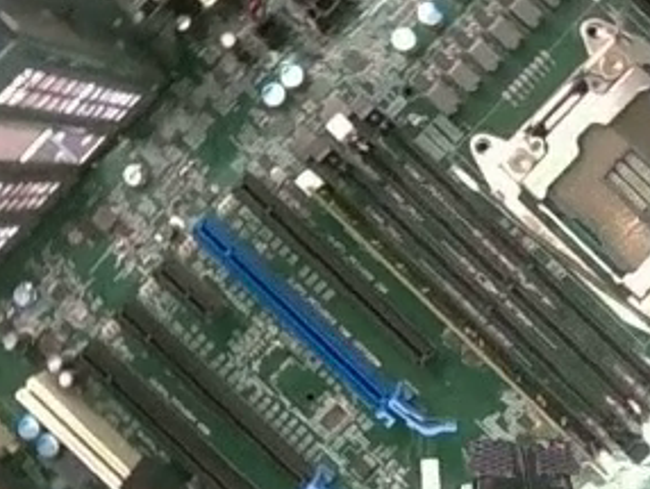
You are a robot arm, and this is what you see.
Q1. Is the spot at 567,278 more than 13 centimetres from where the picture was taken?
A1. Yes.

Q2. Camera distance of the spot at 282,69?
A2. 31.1 centimetres.

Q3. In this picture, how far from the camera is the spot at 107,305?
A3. 33.7 centimetres.

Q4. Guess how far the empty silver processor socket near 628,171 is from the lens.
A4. 30.2 centimetres.

